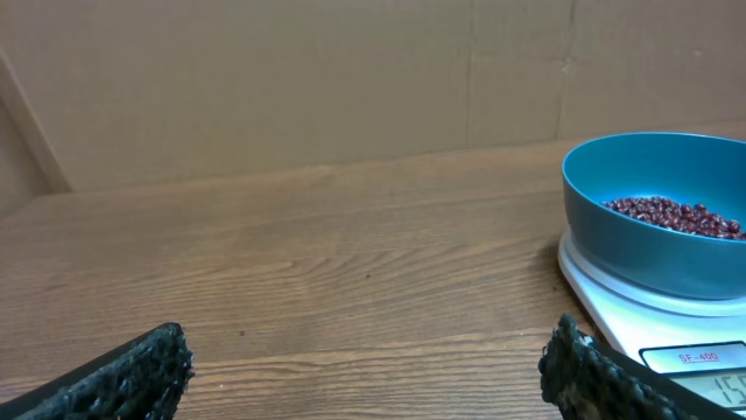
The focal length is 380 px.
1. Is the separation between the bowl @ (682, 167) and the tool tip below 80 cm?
yes
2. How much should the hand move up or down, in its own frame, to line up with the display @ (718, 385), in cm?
down 12.2 cm
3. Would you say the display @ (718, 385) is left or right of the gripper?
right
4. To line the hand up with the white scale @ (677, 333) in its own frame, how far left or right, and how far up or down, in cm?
right 20.7 cm, down 11.5 cm
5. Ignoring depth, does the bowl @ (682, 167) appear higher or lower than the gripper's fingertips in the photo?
higher
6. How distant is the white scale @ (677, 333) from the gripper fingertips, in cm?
26.6 cm
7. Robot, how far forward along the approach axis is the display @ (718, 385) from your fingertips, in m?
0.087 m
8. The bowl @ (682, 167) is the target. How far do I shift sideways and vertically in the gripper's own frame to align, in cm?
right 27.5 cm, down 4.0 cm
